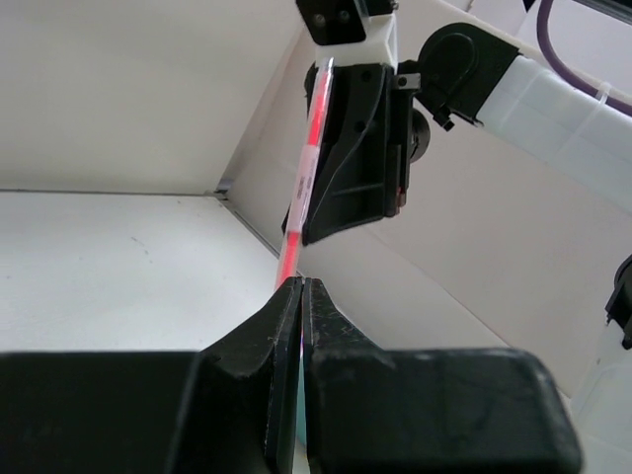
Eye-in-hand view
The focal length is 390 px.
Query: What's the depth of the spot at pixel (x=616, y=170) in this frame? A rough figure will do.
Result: 27 centimetres.
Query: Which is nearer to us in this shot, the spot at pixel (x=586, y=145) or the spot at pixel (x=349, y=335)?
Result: The spot at pixel (x=349, y=335).
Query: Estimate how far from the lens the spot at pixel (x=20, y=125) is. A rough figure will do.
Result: 50 centimetres.
